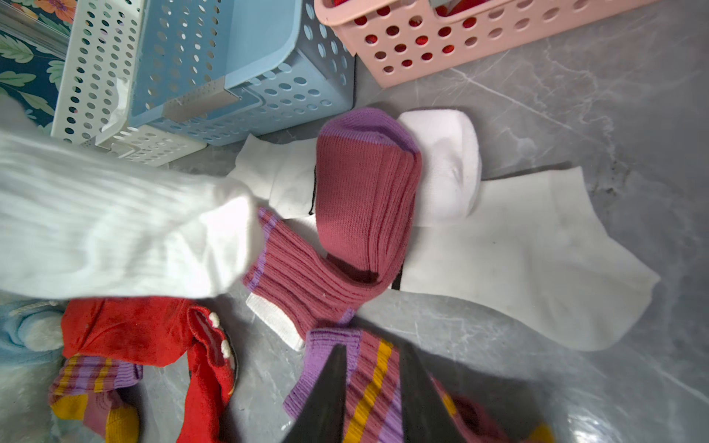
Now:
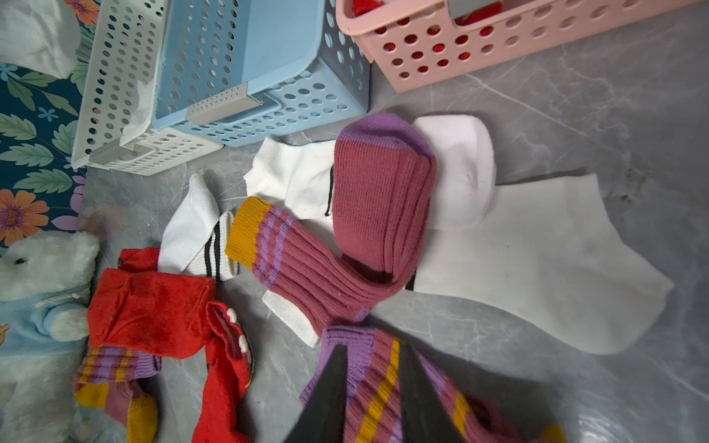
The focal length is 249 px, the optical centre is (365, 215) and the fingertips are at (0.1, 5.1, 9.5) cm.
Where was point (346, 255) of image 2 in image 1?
[331, 254]
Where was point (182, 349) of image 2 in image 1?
[162, 356]
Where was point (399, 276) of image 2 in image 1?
[384, 275]
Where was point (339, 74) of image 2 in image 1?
[320, 67]
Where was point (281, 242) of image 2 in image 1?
[264, 242]
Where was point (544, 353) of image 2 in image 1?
[532, 351]
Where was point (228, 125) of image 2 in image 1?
[208, 123]
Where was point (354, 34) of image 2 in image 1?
[333, 24]
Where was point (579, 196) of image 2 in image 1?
[565, 190]
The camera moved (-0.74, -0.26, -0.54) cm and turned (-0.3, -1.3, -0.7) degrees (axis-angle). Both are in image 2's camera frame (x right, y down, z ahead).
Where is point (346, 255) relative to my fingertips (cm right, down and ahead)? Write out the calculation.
Match in image 1: (331, 254)
Lens distortion: small
Without the rotation = (331, 254) rotated by (0.3, 1.3, 0.7) degrees = (336, 252)
Parallax in x = 336 - 346 = -10 px
Pixels from centre = 336 - 365 = -29 px
Depth = (focal length * move right - pixels from centre * move ahead) / parallax = (249 * (-0.74) - (-29) * (-0.54)) / (-10) = (-184.26 - 15.66) / (-10) = -199.92 / (-10) = 20.0 cm
Right of the camera ~ -1.5 cm
Down from the camera ~ 3.0 cm
Offset = (right, down, depth) - fingertips = (-1.5, 3.0, 20.0) - (0.1, 5.1, 9.5) = (-1.6, -2.1, 10.5) cm
Between the fingers? no
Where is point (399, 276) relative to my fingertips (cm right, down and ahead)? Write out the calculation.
Match in image 1: (384, 275)
Lens distortion: small
Without the rotation = (384, 275) rotated by (0.3, 1.3, 0.7) degrees = (389, 274)
Parallax in x = 389 - 399 = -10 px
Pixels from centre = 389 - 365 = 24 px
Depth = (focal length * move right - pixels from centre * move ahead) / parallax = (249 * (-0.74) - 24 * (-0.54)) / (-10) = (-184.26 - (-12.96)) / (-10) = -171.3 / (-10) = 17.1 cm
Right of the camera ~ 2.4 cm
Down from the camera ~ 3.9 cm
Offset = (right, down, depth) - fingertips = (2.4, 3.9, 17.1) - (0.1, 5.1, 9.5) = (2.3, -1.2, 7.6) cm
Between the fingers? no
